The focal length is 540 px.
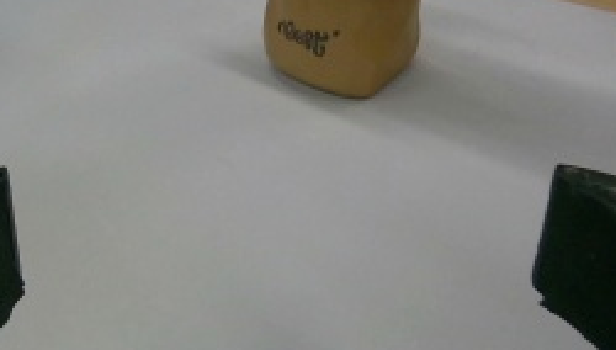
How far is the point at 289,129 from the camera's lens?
0.271m

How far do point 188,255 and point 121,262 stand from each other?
0.027 metres

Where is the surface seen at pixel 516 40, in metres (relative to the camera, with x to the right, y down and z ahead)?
(0.120, -0.079, 0.332)

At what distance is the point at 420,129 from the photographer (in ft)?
0.885

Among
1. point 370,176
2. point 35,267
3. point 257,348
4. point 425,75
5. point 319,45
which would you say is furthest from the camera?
point 425,75

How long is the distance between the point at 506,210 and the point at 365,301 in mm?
74

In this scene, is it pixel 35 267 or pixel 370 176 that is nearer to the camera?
pixel 35 267

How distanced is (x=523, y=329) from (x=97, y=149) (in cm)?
20.1

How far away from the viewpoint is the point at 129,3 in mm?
389

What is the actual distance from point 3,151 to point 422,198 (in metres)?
0.208

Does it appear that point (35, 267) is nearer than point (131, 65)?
Yes

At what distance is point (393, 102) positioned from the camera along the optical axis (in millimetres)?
288

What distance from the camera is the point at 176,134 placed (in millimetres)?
270

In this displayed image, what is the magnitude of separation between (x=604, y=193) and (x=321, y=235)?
0.460 ft

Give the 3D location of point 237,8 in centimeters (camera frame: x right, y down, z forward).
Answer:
(-5.1, -12.0, 37.7)

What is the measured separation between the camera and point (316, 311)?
0.636 ft

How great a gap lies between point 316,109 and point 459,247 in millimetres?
106

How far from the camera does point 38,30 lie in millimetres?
362

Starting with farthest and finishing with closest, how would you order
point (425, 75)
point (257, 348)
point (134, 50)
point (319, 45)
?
point (134, 50)
point (425, 75)
point (319, 45)
point (257, 348)

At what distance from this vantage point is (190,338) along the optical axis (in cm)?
18.4

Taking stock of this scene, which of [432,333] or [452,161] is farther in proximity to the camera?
[452,161]

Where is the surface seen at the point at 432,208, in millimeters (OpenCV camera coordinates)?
(50, 13, 231)

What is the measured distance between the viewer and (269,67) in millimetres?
315
